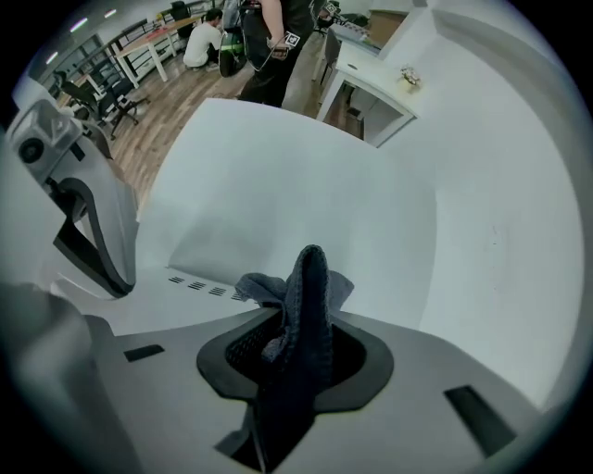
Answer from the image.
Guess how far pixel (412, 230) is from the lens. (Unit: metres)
Somewhere near 0.415 m.
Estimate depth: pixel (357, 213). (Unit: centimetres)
It's about 36.7 cm away.
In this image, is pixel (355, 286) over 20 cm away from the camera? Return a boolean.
true
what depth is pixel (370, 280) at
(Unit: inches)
Maybe 14.5 in.
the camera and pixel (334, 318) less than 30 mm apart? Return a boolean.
false
